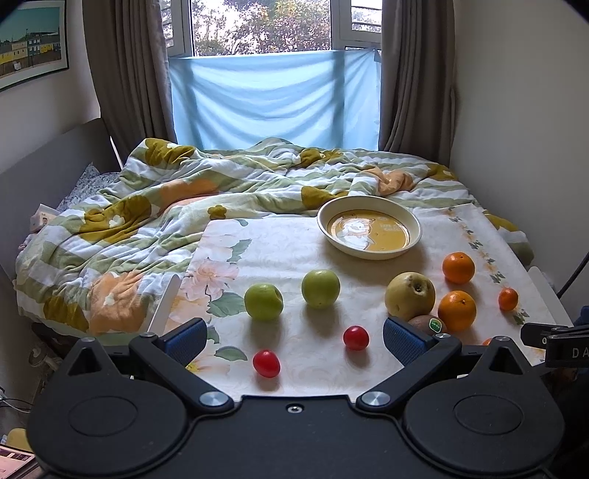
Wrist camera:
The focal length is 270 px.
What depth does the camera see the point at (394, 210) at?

about 0.528 metres

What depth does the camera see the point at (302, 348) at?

about 0.327 metres

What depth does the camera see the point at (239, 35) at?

about 1.169 metres

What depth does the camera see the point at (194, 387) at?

about 0.065 metres

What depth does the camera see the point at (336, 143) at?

about 1.594 metres

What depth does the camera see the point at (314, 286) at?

about 0.353 metres

